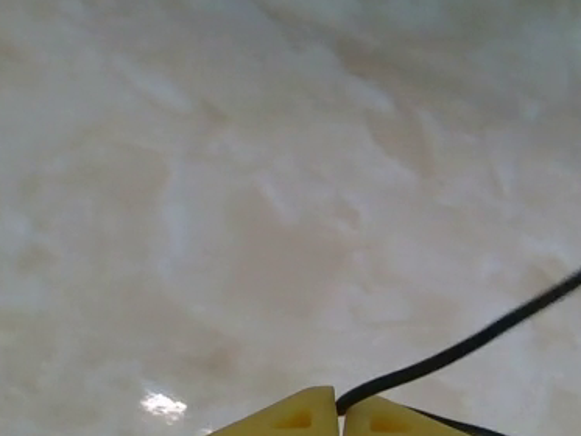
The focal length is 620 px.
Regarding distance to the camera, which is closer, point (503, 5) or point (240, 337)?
point (503, 5)

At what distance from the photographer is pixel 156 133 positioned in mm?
207

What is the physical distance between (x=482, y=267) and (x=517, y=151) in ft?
0.128

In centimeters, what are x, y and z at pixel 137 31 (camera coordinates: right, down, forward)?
(-5.0, -6.2, 20.5)

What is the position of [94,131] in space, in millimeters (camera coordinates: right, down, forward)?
(-66, -29, 210)

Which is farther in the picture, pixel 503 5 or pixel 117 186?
pixel 117 186

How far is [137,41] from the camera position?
206 millimetres

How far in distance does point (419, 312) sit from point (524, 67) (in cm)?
8.6

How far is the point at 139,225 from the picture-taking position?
8.30 inches

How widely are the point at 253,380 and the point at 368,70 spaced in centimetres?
11.0

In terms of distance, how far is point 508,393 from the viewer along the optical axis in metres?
0.199

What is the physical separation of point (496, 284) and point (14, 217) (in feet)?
0.538

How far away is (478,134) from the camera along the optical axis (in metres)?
0.193

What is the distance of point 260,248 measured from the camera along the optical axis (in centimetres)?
20.6

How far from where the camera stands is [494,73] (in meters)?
0.191

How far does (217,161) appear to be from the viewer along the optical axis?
0.674ft

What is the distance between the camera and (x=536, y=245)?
0.636ft

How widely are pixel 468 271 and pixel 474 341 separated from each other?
0.023 metres

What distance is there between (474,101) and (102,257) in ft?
0.441

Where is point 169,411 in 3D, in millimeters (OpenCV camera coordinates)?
(-41, 66, 215)
